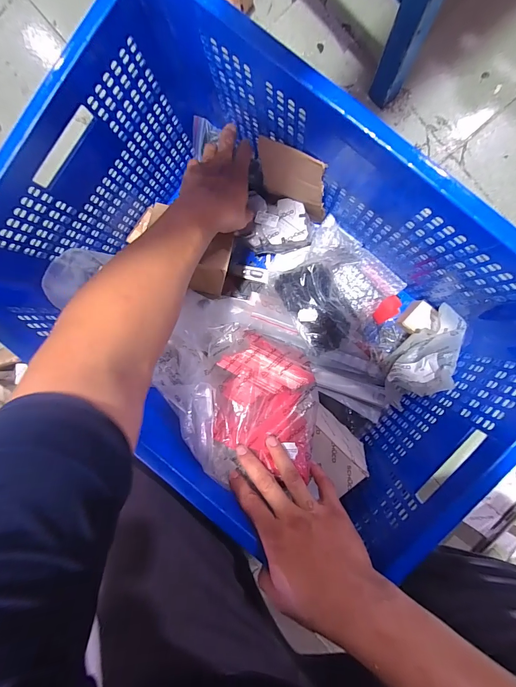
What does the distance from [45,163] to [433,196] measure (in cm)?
42.6

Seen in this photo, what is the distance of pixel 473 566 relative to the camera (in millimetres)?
368

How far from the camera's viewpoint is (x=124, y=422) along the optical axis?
0.758ft

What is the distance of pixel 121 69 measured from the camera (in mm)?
361

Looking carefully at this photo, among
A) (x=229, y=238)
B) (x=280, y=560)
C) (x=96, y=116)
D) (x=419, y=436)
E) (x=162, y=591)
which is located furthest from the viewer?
(x=229, y=238)

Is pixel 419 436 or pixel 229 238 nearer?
pixel 419 436

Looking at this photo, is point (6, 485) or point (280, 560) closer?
point (6, 485)

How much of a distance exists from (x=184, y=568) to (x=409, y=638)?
233mm

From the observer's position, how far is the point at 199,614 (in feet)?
1.139

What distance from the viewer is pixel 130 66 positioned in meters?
0.370

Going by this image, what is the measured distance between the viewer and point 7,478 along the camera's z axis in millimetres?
176

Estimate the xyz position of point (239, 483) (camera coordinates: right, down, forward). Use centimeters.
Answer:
(-2.2, 16.6, 37.5)

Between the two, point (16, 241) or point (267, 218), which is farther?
point (267, 218)

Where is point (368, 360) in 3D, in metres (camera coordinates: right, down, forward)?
(0.202, 0.031, 0.577)

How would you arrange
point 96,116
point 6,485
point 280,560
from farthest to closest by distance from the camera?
point 96,116, point 280,560, point 6,485

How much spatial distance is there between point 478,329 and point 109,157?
0.606 meters

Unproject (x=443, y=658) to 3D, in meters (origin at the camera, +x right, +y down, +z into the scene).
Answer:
(0.134, 0.229, 0.229)

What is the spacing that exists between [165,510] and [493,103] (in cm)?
85.2

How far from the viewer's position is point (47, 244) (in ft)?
1.459

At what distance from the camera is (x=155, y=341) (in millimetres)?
295

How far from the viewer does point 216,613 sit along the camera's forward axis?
0.355 meters

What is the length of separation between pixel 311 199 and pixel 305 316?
0.181m

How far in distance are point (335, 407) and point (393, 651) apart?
32.8 centimetres
